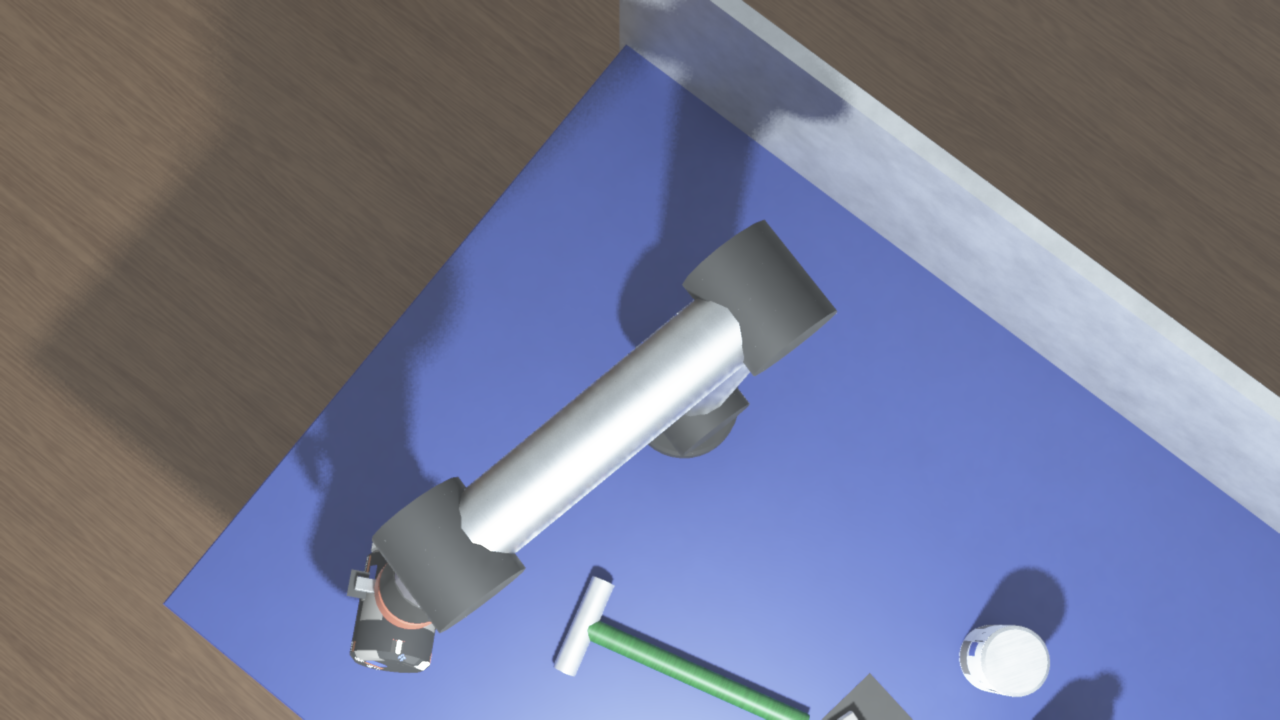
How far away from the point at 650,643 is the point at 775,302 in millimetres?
548

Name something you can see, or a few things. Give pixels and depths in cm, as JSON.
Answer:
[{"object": "hammer", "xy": [658, 659], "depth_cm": 165.6}]

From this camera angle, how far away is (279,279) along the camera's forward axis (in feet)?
8.131

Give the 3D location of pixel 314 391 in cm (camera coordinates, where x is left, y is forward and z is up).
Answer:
(53.7, 244.7, -5.2)

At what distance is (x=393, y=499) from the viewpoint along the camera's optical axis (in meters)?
1.707

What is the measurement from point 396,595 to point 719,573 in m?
0.442

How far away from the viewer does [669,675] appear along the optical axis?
65.33 inches

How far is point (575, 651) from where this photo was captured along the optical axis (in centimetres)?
165.5

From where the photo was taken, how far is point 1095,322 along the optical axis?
1548mm

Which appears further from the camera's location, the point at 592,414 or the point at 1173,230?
the point at 1173,230

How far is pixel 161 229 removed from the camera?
2.490 m

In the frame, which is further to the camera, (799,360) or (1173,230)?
(1173,230)

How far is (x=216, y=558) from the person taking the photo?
1693mm

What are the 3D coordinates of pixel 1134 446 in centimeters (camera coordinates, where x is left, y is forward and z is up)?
(-57.6, 172.8, -10.1)

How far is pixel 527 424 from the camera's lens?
1.724 m

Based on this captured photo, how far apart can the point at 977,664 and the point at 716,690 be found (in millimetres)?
286

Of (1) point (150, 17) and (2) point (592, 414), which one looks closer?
(2) point (592, 414)

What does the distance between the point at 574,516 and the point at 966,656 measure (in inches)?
18.35
